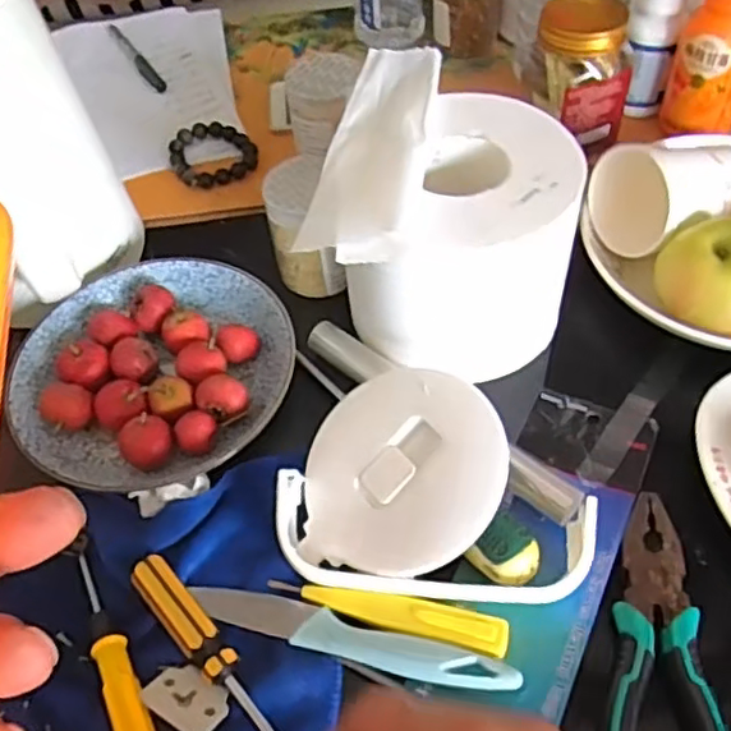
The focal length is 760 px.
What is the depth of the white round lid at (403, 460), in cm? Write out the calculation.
Edge pixels: (304, 471), (509, 469)
Actual size across the line of sight ≈ 11.4 cm
Size in the image = sqrt((509 - 304)^2 + (471 - 469)^2) = 205 px
Distance = focal length * actual size / size in the image = 760 * 11.4 / 205 = 42.3 cm
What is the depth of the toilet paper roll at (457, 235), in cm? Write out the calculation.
Edge pixels: (494, 94), (397, 363)
Actual size across the line of sight ≈ 18.2 cm
Size in the image = sqrt((494 - 397)^2 + (363 - 94)^2) = 286 px
Distance = focal length * actual size / size in the image = 760 * 18.2 / 286 = 48.4 cm
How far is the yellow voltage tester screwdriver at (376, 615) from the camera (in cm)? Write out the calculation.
Edge pixels: (272, 580), (508, 641)
Actual size across the line of sight ≈ 13.0 cm
Size in the image = sqrt((508 - 272)^2 + (641 - 580)^2) = 244 px
Distance = focal length * actual size / size in the image = 760 * 13.0 / 244 = 40.5 cm
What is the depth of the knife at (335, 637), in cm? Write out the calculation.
Edge pixels: (189, 591), (521, 686)
Actual size across the line of sight ≈ 17.8 cm
Size in the image = sqrt((521 - 189)^2 + (686 - 591)^2) = 345 px
Distance = focal length * actual size / size in the image = 760 * 17.8 / 345 = 39.2 cm
